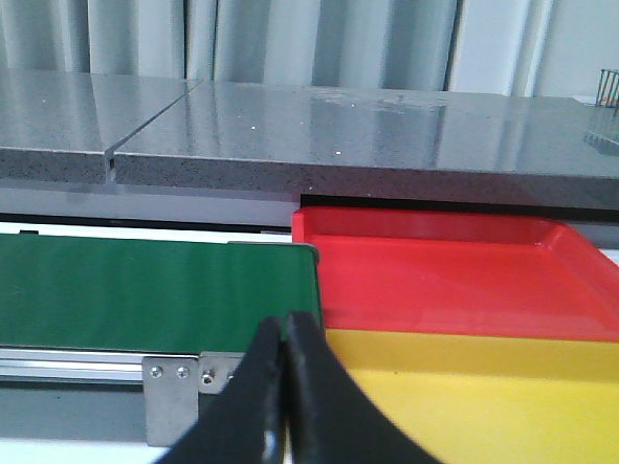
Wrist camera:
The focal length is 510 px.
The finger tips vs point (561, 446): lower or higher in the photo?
In the photo, the finger tips appear higher than point (561, 446).

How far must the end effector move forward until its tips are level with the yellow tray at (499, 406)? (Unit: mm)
200 mm in the pointing direction.

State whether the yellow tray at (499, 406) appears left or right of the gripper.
Pretty sure it's right.

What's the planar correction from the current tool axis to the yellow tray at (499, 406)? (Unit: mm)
It's 150 mm right and 186 mm down in the gripper's frame.

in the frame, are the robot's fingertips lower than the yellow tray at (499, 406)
No.

